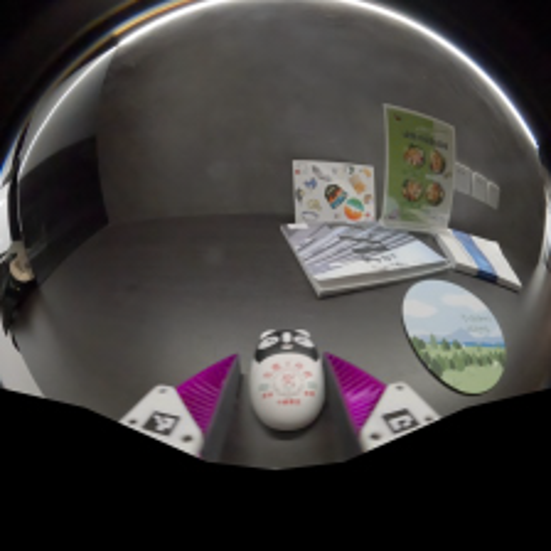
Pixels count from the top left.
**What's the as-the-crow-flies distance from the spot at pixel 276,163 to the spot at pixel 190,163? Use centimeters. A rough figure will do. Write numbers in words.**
twenty-four centimetres

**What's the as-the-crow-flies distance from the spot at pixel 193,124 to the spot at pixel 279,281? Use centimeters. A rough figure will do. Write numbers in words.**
forty-nine centimetres

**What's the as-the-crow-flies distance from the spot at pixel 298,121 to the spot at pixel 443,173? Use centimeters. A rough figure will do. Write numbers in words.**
thirty-nine centimetres

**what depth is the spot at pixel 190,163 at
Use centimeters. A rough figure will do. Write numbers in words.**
fifty-one centimetres

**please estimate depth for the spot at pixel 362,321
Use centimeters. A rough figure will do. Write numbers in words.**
twenty-five centimetres

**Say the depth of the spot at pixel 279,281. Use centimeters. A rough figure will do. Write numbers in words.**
thirty-two centimetres

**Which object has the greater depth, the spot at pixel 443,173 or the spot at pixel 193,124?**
the spot at pixel 193,124

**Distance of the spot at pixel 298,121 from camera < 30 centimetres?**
no

